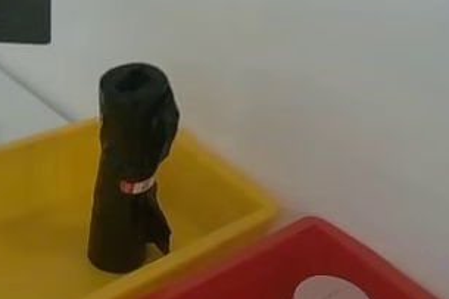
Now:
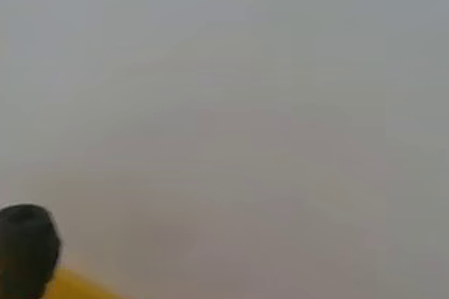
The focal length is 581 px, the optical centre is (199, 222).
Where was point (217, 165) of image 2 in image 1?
[383, 23]
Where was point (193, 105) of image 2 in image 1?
out of view
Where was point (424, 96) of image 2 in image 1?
out of view
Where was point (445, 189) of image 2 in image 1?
out of view
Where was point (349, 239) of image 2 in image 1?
out of view
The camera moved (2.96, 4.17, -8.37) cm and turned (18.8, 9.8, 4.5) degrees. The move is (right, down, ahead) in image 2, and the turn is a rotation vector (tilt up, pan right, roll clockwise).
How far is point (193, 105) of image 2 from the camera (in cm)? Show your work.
Same point in image 1: out of view, so can't triangulate
Depth ~ 47.7 cm
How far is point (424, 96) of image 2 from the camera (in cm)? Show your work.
Same point in image 1: out of view, so can't triangulate
Depth ~ 37.4 cm
